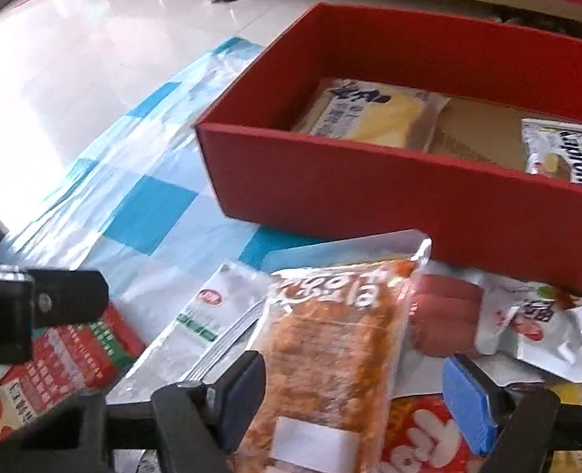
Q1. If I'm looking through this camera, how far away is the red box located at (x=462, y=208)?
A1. The red box located at (x=462, y=208) lies at roughly 20.6 cm from the camera.

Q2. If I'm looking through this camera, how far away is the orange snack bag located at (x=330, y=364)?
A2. The orange snack bag located at (x=330, y=364) lies at roughly 17.7 cm from the camera.

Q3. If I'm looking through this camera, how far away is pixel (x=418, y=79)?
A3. Pixel (x=418, y=79) lies at roughly 34.8 cm from the camera.

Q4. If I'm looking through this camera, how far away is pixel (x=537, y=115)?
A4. Pixel (x=537, y=115) lies at roughly 31.9 cm from the camera.

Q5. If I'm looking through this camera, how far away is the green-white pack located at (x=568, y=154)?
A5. The green-white pack located at (x=568, y=154) lies at roughly 25.9 cm from the camera.

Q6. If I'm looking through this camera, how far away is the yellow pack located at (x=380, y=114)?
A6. The yellow pack located at (x=380, y=114) lies at roughly 30.0 cm from the camera.

